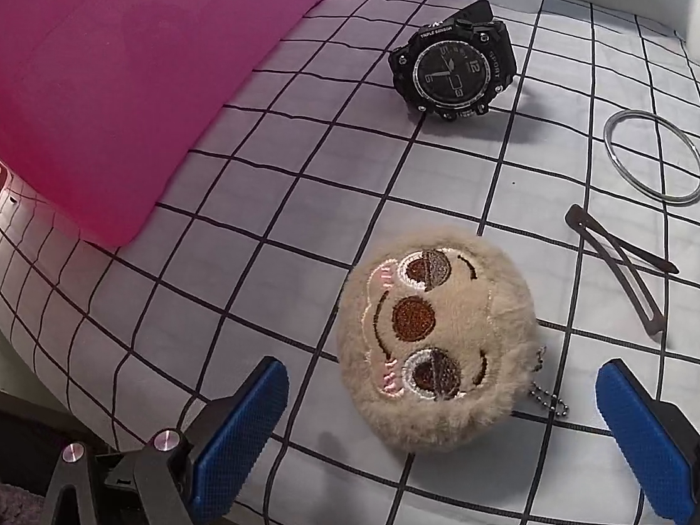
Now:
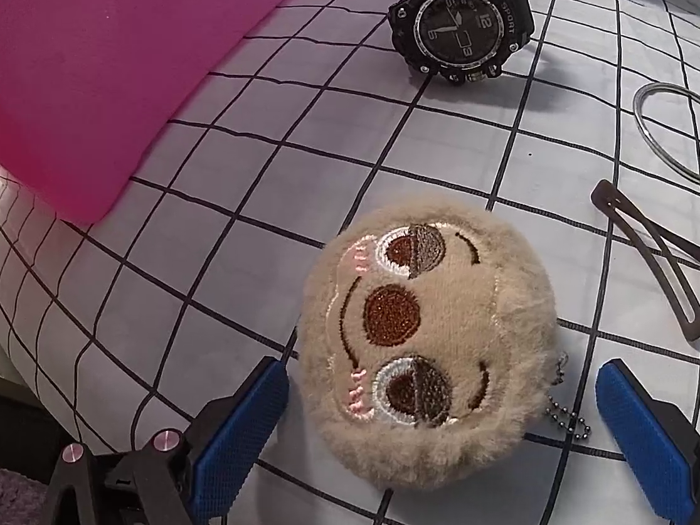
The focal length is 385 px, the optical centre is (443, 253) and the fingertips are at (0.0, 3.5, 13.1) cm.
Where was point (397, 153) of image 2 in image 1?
[401, 185]
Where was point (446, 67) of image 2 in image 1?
[441, 106]
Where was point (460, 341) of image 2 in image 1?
[466, 336]
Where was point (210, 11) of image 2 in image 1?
[224, 49]
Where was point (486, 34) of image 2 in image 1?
[475, 78]
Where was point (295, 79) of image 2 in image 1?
[306, 115]
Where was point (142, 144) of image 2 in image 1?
[166, 173]
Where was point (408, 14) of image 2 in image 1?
[408, 61]
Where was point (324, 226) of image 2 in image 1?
[344, 248]
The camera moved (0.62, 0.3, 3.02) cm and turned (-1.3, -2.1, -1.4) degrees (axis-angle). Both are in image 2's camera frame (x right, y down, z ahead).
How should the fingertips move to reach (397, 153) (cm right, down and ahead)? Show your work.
In image 1: (401, 185)
Lens distortion: small
Corrected for the turn = (401, 185) rotated by (1.3, 2.1, 1.4) degrees = (417, 175)
Parallax in y = 175 - 153 = 22 px
Pixels from centre = 175 - 253 = -78 px
Depth = (focal length * move down - pixels from centre * move ahead) / parallax = (385 * 0.3 - (-78) * 3.02) / 22 = (115.5 - (-235.56)) / 22 = 351.06 / 22 = 16.0 cm
Right of the camera = (x - centre x) * depth / focal length = (397 - 443) * 16.0 / 385 = -1.9 cm
Down from the camera = (y - centre y) * depth / focal length = (153 - 253) * 16.0 / 385 = -4.2 cm
From the fingertips = (right, down, depth) - fingertips = (-1.9, -4.2, 16.0) - (0.0, 3.5, 13.1) = (-1.9, -7.7, 2.9) cm
Between the fingers? no
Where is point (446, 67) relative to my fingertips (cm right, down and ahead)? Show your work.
In image 1: (441, 106)
Lens distortion: too large to triangulate
Estimated depth: about 16.0 cm
Right of the camera: about 0.1 cm
Down from the camera: about -8.4 cm
From the fingertips = (right, down, depth) - fingertips = (0.1, -8.4, 16.0) - (0.0, 3.5, 13.1) = (0.1, -11.9, 2.9) cm
Between the fingers? no
